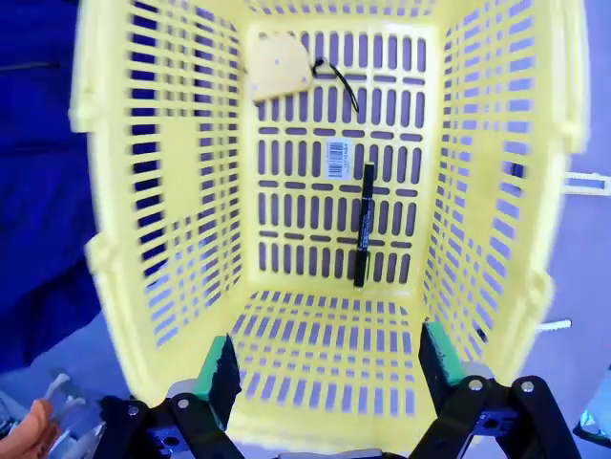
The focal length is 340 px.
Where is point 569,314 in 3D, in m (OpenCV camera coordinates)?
(0.331, 0.085, 0.347)

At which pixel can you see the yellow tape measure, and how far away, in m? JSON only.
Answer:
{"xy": [280, 66], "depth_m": 0.287}

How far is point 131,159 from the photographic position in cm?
18.9

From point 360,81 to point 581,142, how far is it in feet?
0.725

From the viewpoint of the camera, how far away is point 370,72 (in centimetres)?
29.3

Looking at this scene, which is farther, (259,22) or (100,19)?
(259,22)

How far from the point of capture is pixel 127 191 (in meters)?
0.191

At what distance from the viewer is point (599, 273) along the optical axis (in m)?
0.324

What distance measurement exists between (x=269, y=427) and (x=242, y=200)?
22.0 centimetres

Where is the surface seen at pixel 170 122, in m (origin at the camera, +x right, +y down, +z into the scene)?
(-0.098, -0.087, 0.219)

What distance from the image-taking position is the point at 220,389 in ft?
0.380

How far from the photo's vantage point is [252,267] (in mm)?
380

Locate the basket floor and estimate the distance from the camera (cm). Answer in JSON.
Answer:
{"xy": [325, 335], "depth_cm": 31.1}

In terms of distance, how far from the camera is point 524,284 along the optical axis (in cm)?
15.8

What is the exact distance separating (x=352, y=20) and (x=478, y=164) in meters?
0.184

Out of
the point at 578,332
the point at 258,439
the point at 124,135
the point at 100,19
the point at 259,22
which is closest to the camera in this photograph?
the point at 100,19

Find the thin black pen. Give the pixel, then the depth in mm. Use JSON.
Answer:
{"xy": [363, 225], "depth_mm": 333}

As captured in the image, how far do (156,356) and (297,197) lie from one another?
202mm

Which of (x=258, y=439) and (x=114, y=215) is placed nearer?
(x=114, y=215)

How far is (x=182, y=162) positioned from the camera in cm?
24.3
